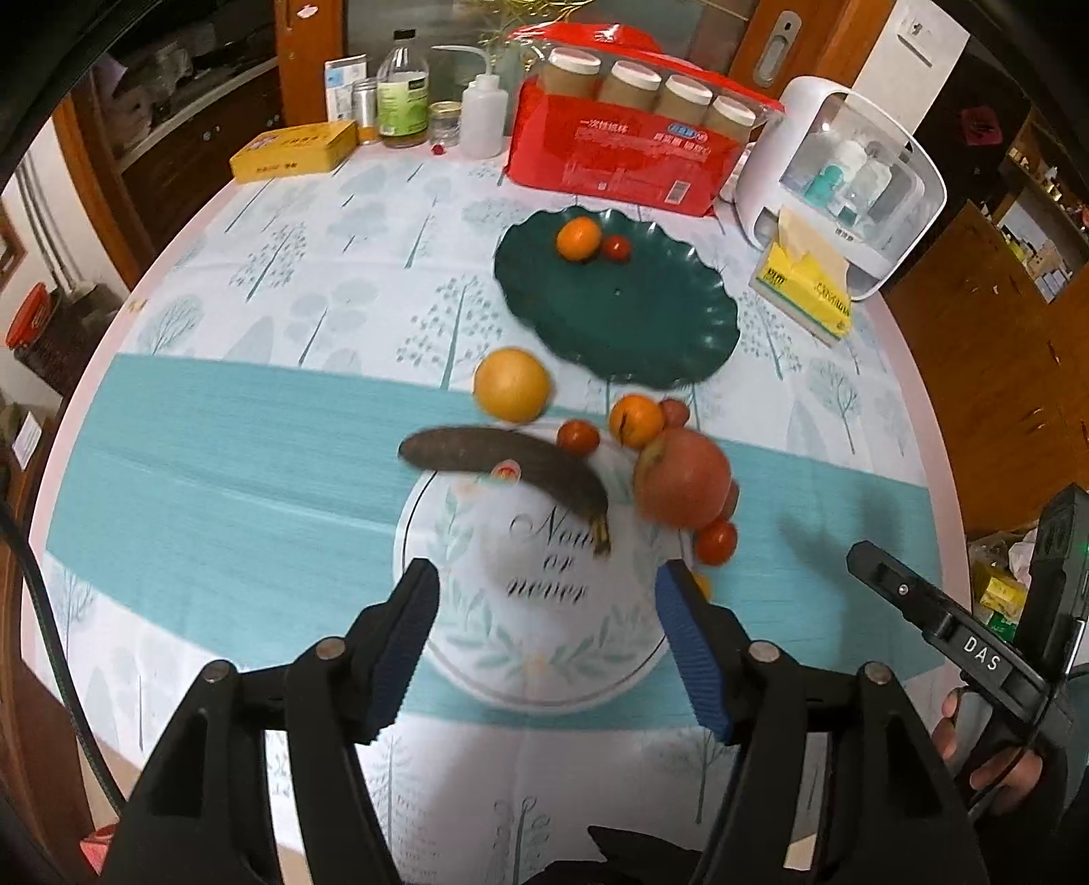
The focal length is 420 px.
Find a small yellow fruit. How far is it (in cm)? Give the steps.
Pixel: (512, 385)
Opposite edges: (477, 370), (548, 400)
Size in pixels = √((548 - 477)² + (400 - 370)²) = 77 px
Physical size ≈ 5.3 cm
Depth = focal length · physical size / size in pixels = 420 · 5.3 / 77 = 28.9 cm
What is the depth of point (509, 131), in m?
0.47
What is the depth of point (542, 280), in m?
0.37
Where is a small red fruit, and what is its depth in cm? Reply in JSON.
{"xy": [716, 542], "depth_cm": 26.5}
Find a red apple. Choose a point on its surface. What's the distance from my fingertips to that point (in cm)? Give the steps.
Where the fingertips would meet: pixel (541, 571), depth ≈ 13.1 cm
Red apple: pixel (682, 474), depth ≈ 24.8 cm
Ahead = object depth - fingertip depth = 24.8 - 13.1 = 11.7 cm
Right of the fingertips ≈ 8.7 cm
Down from the fingertips ≈ -2.7 cm
Straight-line distance = √(ahead² + right² + down²) = √(11.7² + 8.7² + (-2.7)²) = 14.8 cm
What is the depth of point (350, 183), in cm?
41.4
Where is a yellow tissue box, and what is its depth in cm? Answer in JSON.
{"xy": [307, 148], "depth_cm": 38.3}
